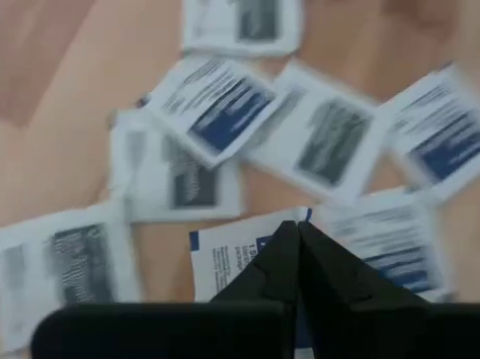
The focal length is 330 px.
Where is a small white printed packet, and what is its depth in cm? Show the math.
Position in the image: (451, 140)
Opposite edges: (410, 86), (477, 175)
Span in the image = sqrt((477 - 410)^2 + (175 - 86)^2) = 111 px
Physical span ≈ 5.0 cm
Distance = focal length * physical span / span in the image = 330 * 5.0 / 111 = 14.9 cm
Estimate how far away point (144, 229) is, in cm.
13.7
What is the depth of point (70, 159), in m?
0.143
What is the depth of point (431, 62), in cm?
15.7
